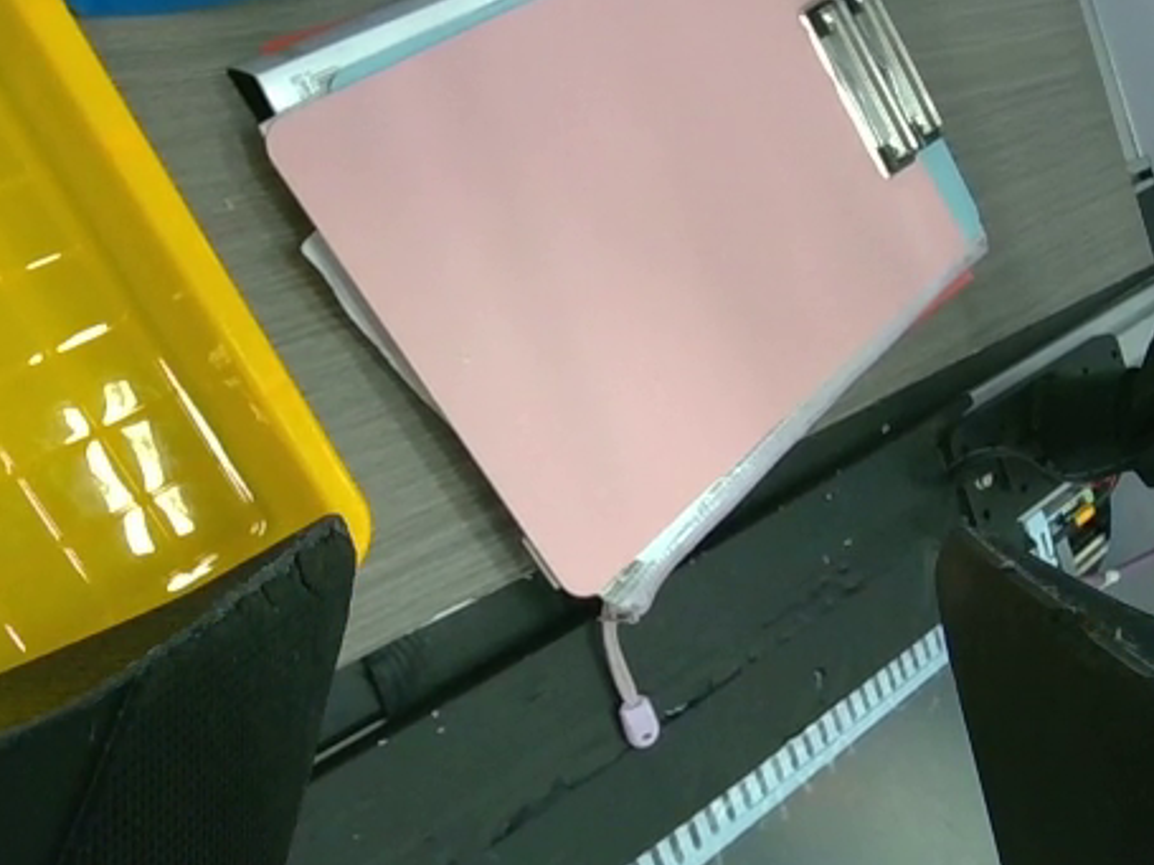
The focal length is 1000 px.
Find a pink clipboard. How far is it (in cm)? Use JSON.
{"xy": [615, 216], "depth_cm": 43.7}
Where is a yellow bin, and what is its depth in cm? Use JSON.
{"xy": [92, 437], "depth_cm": 32.9}
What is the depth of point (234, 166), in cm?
36.7
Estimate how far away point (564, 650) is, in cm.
42.4
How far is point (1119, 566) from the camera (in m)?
0.670
